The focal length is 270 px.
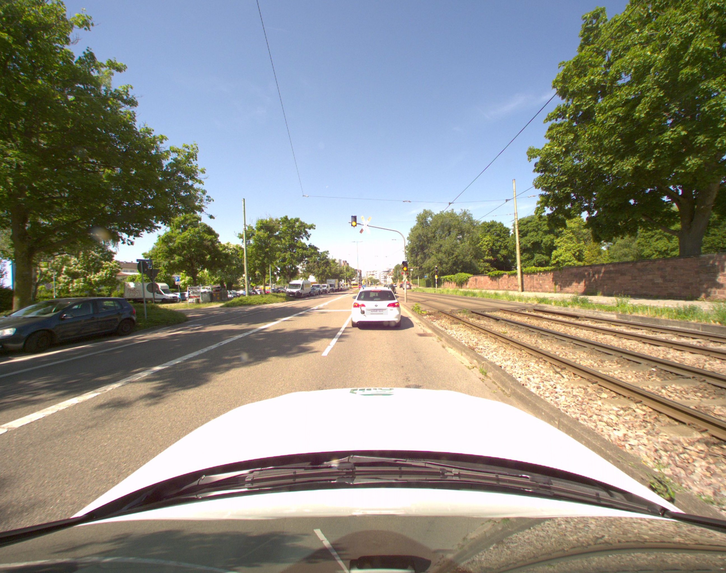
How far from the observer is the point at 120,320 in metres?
10.2

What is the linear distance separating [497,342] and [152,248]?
35.8 metres

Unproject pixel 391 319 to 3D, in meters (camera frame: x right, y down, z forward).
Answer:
(0.78, 1.13, 8.92)

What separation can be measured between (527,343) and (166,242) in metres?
31.8

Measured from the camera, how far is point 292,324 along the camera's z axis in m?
10.6

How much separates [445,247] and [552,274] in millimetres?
34213

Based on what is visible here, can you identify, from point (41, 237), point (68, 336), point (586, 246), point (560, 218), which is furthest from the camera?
point (586, 246)

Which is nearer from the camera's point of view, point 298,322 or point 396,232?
point 298,322

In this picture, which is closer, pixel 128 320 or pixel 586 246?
pixel 128 320

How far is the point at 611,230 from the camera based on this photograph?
1576 cm

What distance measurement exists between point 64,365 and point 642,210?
2431 cm

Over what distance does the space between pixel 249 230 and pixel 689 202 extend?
113 ft

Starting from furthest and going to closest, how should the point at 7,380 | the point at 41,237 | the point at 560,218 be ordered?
the point at 560,218, the point at 41,237, the point at 7,380

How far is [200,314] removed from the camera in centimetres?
1877

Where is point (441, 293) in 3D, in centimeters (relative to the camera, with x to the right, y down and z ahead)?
(877, 99, 3245)

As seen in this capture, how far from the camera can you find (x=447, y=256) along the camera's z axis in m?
57.9

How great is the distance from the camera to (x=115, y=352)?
7.14 meters

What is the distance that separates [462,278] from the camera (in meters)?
43.8

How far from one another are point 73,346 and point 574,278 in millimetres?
26986

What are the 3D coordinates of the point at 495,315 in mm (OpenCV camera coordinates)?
(5813, 1362, 12424)

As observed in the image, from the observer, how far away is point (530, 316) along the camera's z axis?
11126mm

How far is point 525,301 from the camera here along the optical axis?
15761 millimetres

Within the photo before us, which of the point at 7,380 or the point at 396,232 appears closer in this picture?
the point at 7,380
